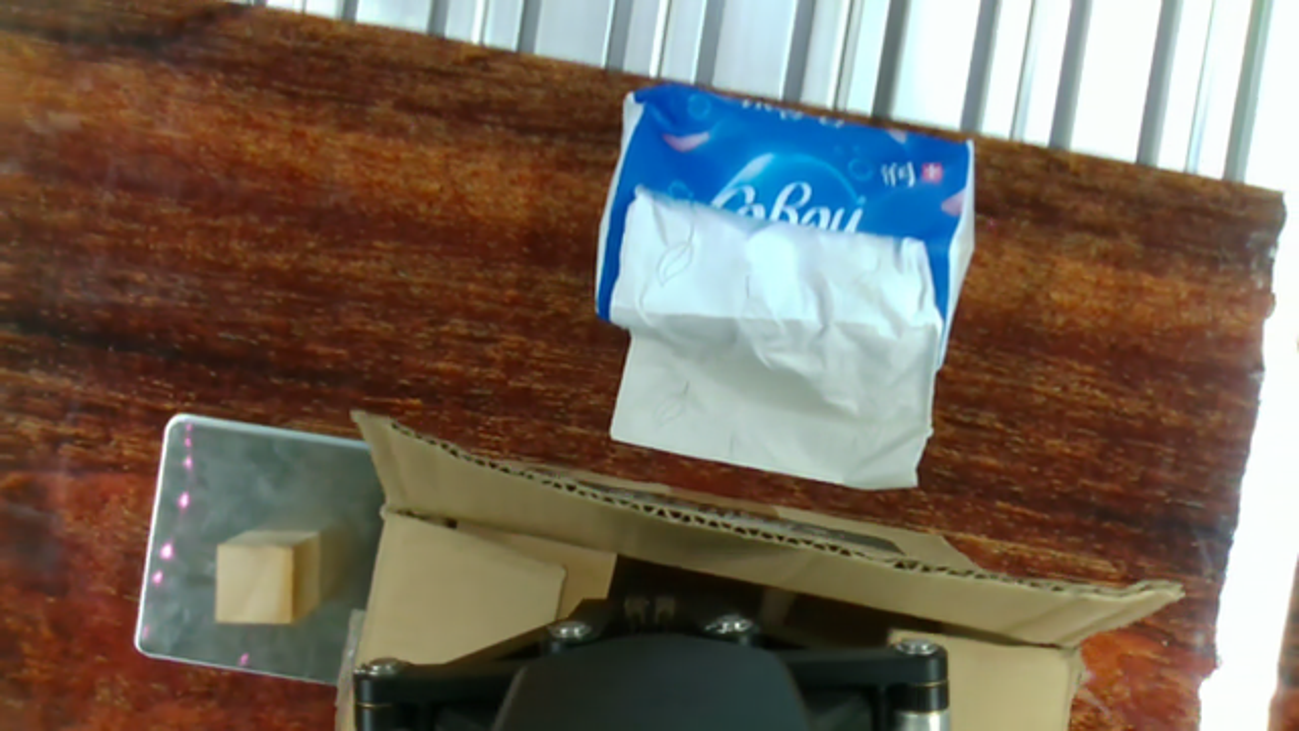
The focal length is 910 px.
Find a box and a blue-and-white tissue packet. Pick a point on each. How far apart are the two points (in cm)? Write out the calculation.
Box: at (512, 535), depth: about 26.8 cm
Blue-and-white tissue packet: at (786, 226), depth: about 36.0 cm
Difference across the image: about 14.1 cm
Depth difference = 36.0 - 26.8 = 9.2 cm
Distance = sqrt(difference across the image^2 + depth difference^2) = sqrt(14.1^2 + 9.2^2) = 16.8 cm
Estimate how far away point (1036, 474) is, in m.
0.41
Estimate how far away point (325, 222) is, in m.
0.41
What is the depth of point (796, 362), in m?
0.37
